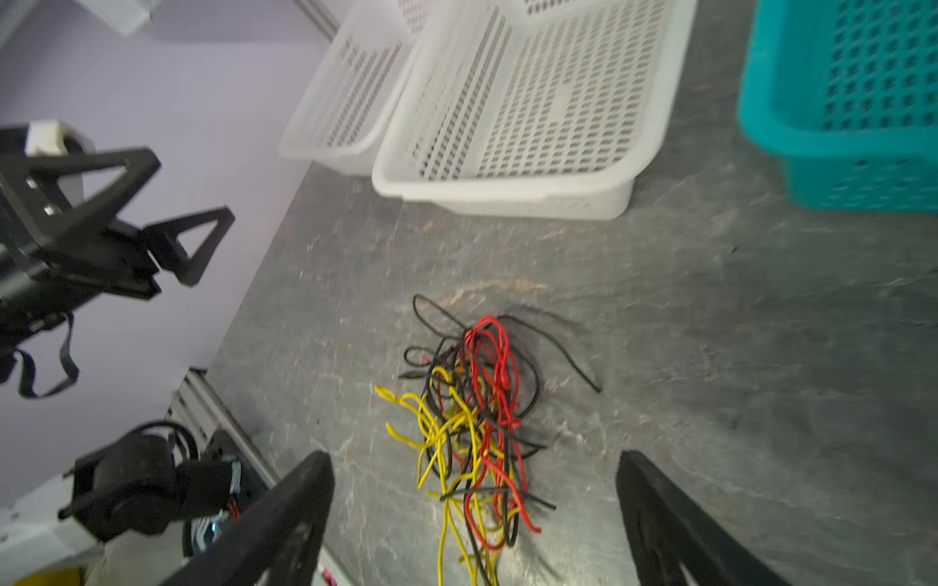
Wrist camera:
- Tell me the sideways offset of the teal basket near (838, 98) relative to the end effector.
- 26.5 cm right
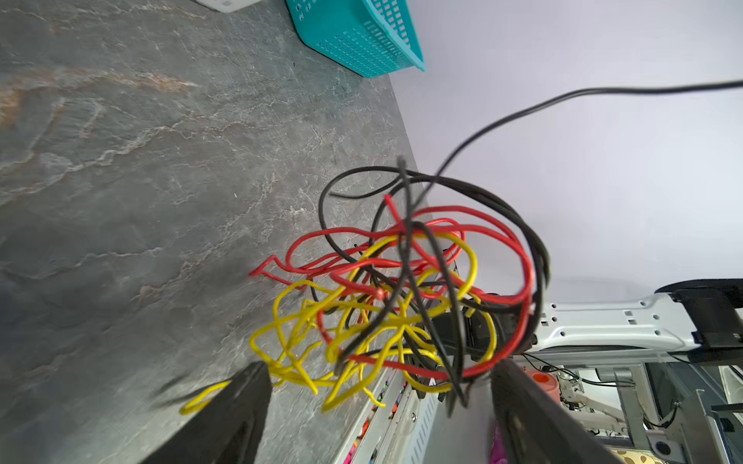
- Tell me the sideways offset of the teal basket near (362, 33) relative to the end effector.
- 1.2 cm left
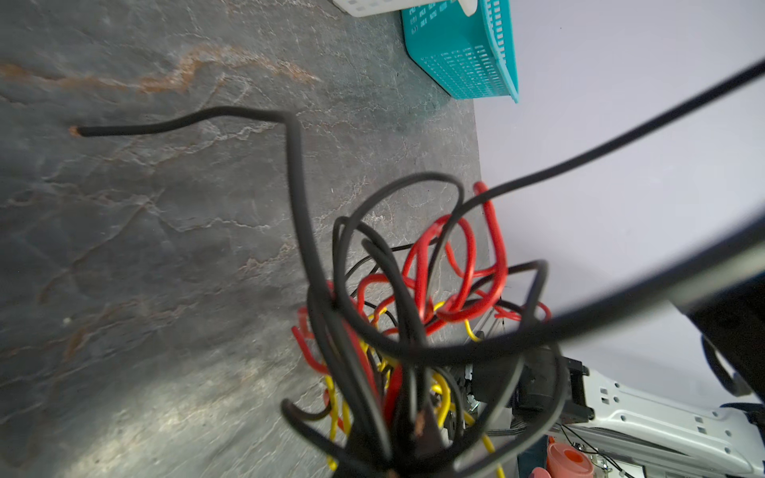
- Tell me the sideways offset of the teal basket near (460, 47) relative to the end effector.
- 8.9 cm right
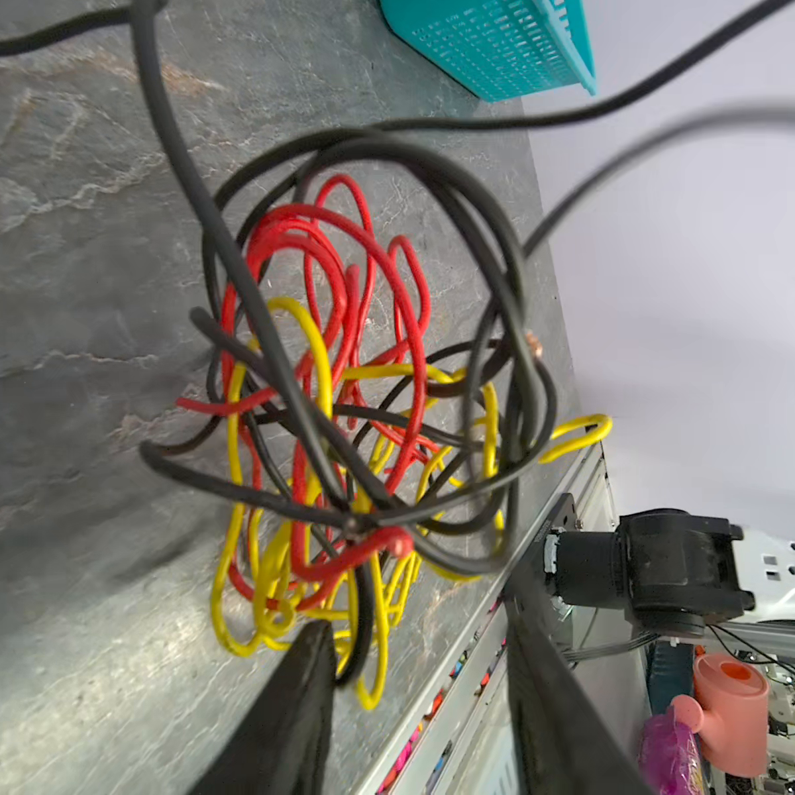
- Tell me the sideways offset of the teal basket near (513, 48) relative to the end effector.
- 8.4 cm right
